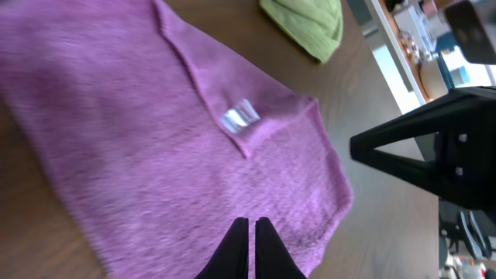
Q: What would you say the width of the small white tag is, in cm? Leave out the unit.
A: 2.2
